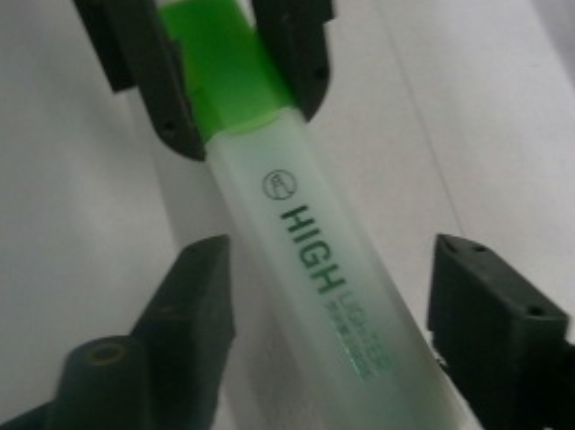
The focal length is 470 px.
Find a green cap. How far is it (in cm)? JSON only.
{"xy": [237, 91], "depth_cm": 11.0}
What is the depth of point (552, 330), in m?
0.07
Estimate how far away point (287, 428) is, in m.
0.13
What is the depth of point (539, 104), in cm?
18.3
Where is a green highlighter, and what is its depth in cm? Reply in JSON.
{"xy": [377, 385], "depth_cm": 7.6}
